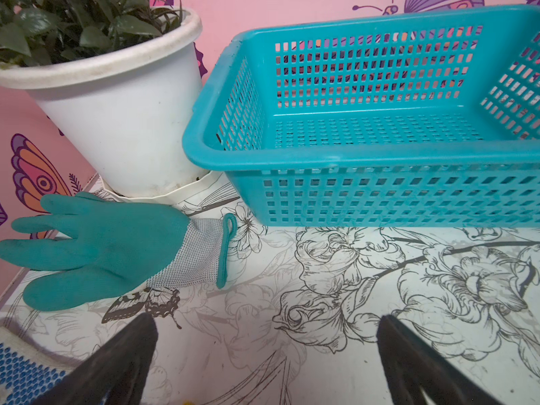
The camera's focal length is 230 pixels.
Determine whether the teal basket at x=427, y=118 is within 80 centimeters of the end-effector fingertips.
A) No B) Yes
B)
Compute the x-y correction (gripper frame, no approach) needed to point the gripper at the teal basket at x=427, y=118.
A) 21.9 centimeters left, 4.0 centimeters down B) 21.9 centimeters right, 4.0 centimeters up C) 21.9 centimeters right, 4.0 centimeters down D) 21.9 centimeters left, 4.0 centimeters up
B)
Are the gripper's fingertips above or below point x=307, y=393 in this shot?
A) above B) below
A)
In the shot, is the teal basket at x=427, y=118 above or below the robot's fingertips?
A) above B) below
A)
